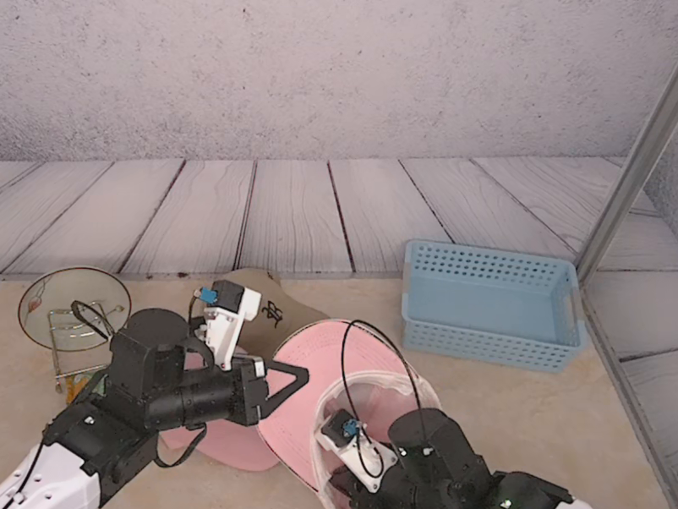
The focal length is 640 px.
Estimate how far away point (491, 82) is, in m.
0.975
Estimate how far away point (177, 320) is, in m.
0.591
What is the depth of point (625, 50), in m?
0.938
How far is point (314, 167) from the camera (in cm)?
108.5
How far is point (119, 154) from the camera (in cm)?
106.7
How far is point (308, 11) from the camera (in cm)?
90.0
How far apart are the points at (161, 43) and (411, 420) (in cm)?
65.4
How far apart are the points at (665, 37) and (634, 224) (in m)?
0.317
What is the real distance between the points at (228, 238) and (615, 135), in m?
0.673
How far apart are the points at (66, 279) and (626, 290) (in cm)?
96.8
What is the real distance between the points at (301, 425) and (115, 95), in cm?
60.7
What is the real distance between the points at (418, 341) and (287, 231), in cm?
31.0
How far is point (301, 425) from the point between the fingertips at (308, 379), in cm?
5.2
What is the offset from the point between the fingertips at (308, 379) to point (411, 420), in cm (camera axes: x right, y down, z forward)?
9.7, 3.6, -6.5
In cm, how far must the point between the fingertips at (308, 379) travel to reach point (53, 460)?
29.2
